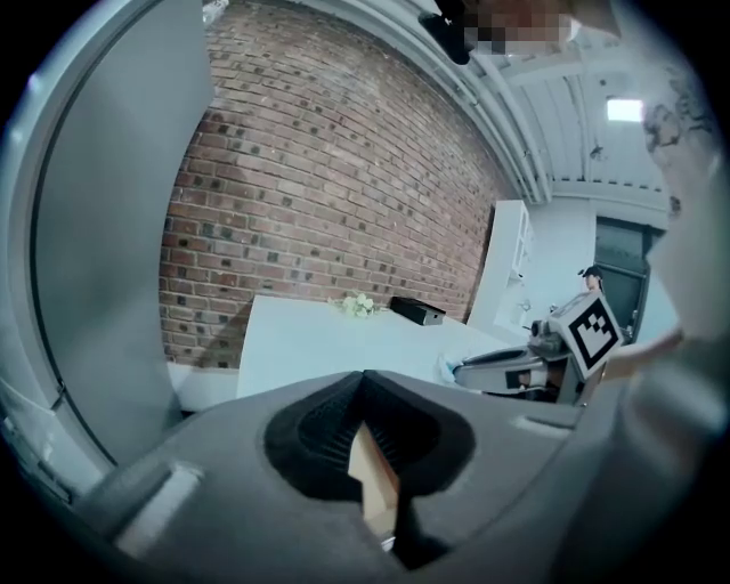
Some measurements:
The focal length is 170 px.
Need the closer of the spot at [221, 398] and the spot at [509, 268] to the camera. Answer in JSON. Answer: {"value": "spot at [221, 398]"}
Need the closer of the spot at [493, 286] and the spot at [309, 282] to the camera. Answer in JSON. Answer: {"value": "spot at [309, 282]"}
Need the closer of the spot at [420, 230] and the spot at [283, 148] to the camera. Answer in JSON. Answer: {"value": "spot at [283, 148]"}
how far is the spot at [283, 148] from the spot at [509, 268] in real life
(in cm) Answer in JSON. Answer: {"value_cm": 180.3}
